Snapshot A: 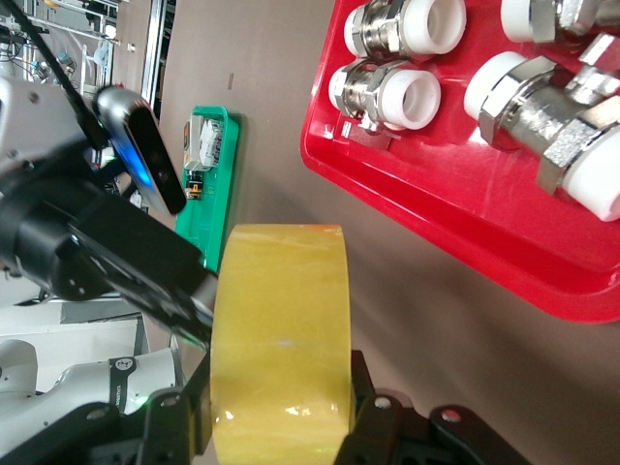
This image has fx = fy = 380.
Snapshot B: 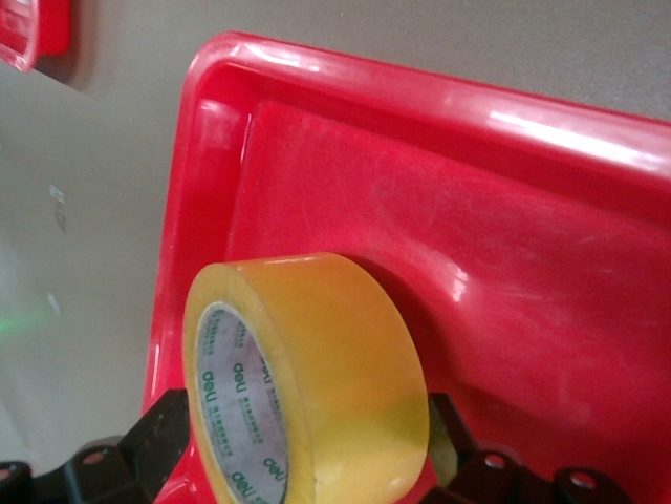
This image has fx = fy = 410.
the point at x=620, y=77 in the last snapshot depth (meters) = 0.117
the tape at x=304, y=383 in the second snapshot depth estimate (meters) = 0.114
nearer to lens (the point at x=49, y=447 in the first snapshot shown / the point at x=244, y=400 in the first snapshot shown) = point at x=49, y=447 in the first snapshot shown
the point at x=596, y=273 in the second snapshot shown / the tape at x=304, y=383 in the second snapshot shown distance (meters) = 0.095
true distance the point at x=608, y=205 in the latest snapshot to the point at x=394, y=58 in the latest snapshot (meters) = 0.096
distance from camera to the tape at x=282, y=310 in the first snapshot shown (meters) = 0.132
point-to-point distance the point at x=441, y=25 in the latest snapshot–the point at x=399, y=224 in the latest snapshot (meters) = 0.075
